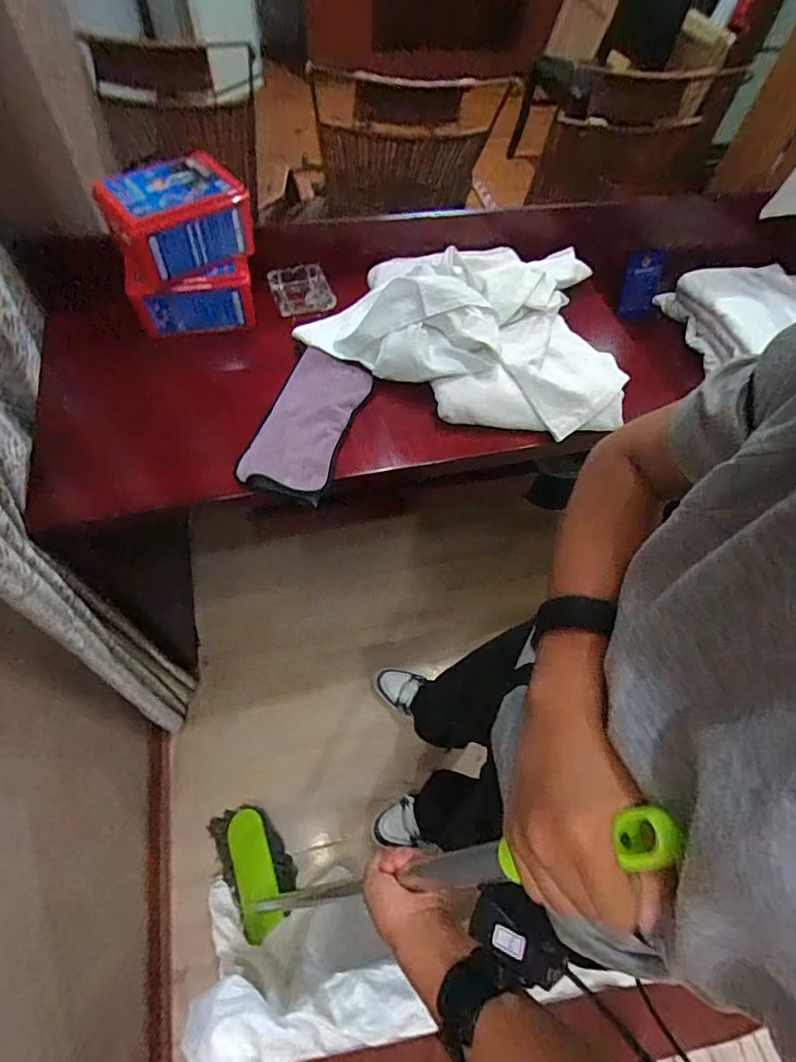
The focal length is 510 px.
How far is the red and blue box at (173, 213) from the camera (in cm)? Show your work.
Endpoints: (113, 238), (249, 195)
True size: about 23.6 cm
Apparent size = sqrt((249 - 113)^2 + (238 - 195)^2) = 143 px
Depth = focal length * true size / apparent size = 510 * 23.6 / 143 = 84.2 cm
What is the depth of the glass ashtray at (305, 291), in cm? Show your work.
Endpoints: (270, 293), (334, 293)
True size: about 12.5 cm
Apparent size = 334 - 270 = 64 px
Depth = focal length * true size / apparent size = 510 * 12.5 / 64 = 99.6 cm
